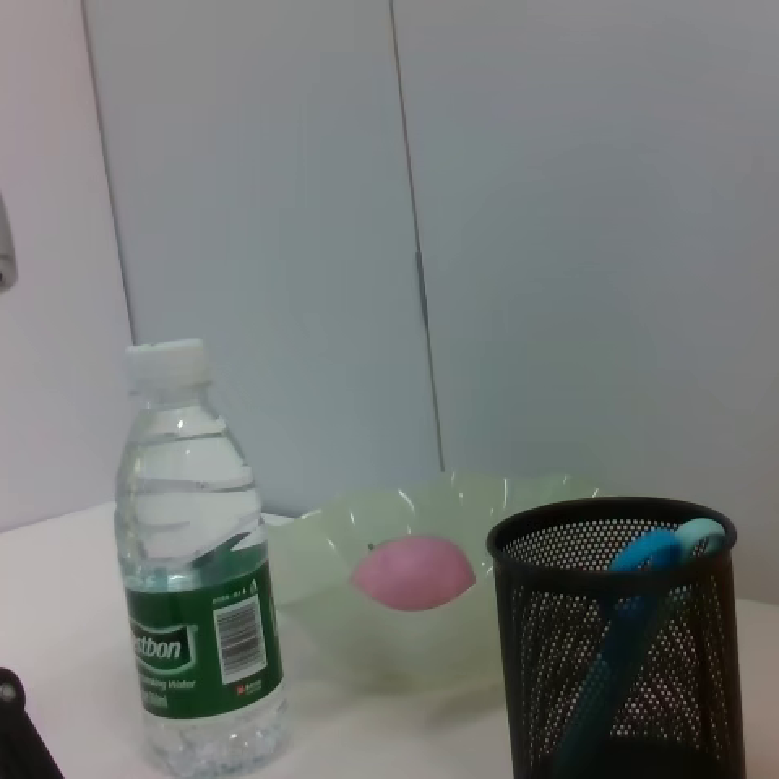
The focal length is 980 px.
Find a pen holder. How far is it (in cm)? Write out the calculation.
Position in the image: (620, 661)
Edges: (502, 644), (735, 636)
Span in the image = √((735 - 502)² + (644 - 636)²) = 233 px
Actual span ≈ 7.5 cm
Depth = focal length · actual span / span in the image = 980 · 7.5 / 233 = 31.5 cm
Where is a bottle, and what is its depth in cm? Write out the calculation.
Position in the image: (187, 520)
Edges: (121, 568), (266, 549)
Span in the image = √((266 - 121)² + (568 - 549)²) = 146 px
Actual span ≈ 5.8 cm
Depth = focal length · actual span / span in the image = 980 · 5.8 / 146 = 38.9 cm
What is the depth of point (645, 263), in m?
0.533
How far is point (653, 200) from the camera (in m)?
0.523
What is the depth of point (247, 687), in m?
0.406
